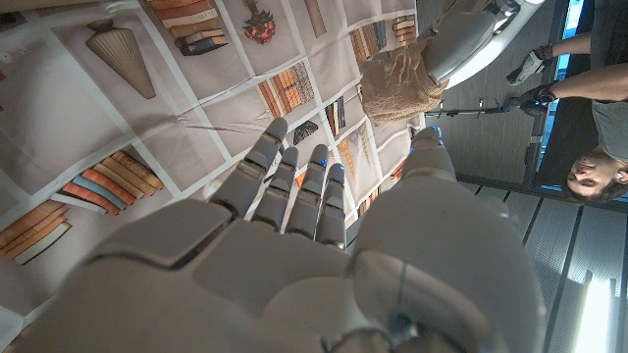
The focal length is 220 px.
Guess how far point (x=503, y=187) is from the lens. Roughly 1.842 metres.
So how much further back is point (x=512, y=178) than point (x=139, y=188), then? Roughly 1.299 metres.
Given point (x=249, y=13) and point (x=115, y=33), return the one closer to the camera. Point (x=115, y=33).
Work out which of point (x=87, y=220) and point (x=258, y=67) is closer to the camera. Point (x=87, y=220).
dist point (x=115, y=33) to point (x=503, y=187)? Roughly 2.436 metres.
